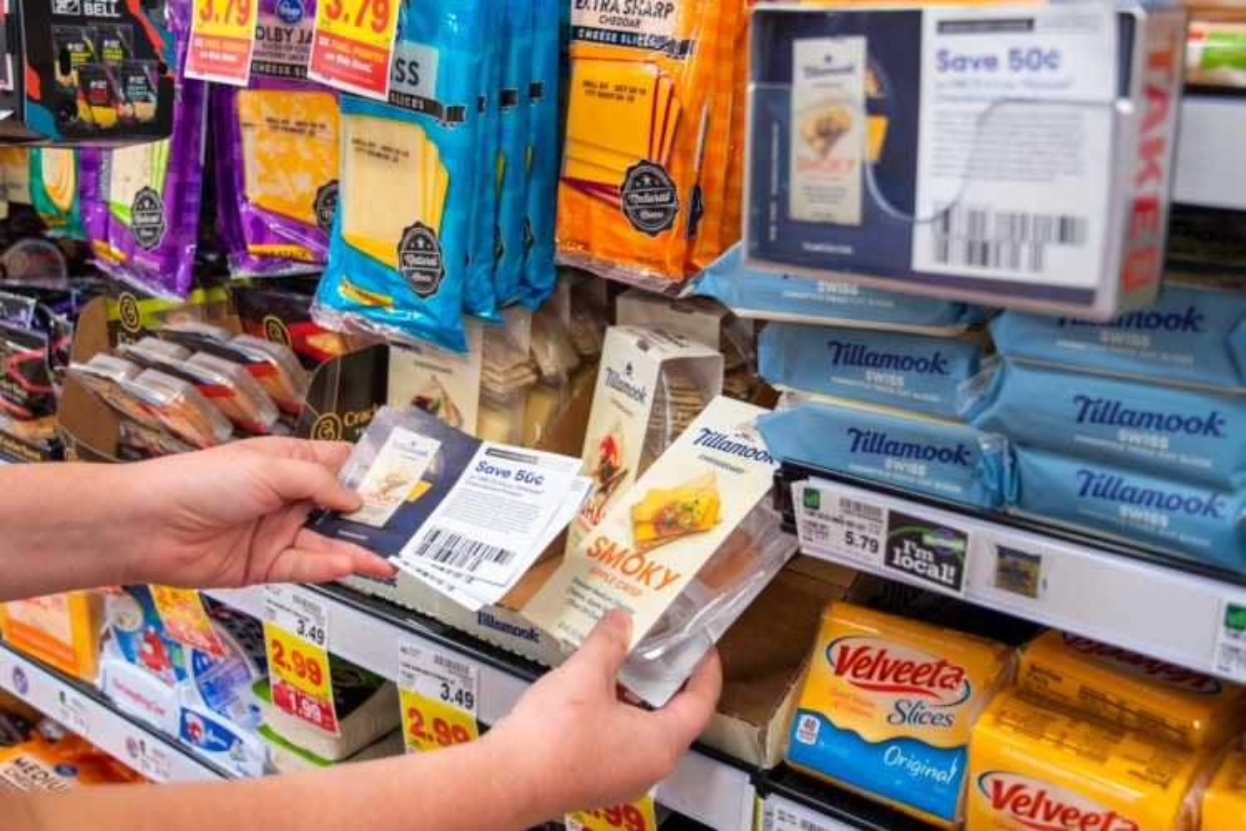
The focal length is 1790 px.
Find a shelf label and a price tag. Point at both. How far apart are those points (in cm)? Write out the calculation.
Shelf label: pixel (879, 537), depth ≈ 94.6 cm
Price tag: pixel (299, 655), depth ≈ 138.2 cm
Difference across the image ≈ 40.3 cm
Depth difference = 138.2 - 94.6 = 43.6 cm
Straight-line distance = √(difference across the image² + depth difference²) = √(40.3² + 43.6²) = 59.4 cm
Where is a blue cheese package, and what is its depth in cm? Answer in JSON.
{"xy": [826, 299], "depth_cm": 94.7}
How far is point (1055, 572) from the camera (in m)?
0.891
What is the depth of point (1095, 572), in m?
0.876
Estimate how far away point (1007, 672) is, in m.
1.014
